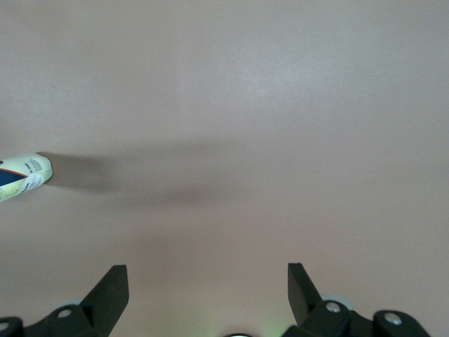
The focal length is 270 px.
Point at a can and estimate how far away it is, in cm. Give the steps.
Pixel: (24, 172)
Edge pixels: (19, 155), (27, 190)
Size in pixels = √((27 − 19)² + (190 − 155)²) = 36 px
True size ≈ 7.2 cm
Depth = focal length × true size ÷ size in pixels = 270 × 7.2 ÷ 36 = 54.0 cm
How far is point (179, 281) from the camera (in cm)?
65.7
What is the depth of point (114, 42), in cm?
53.6
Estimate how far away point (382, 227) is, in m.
0.616
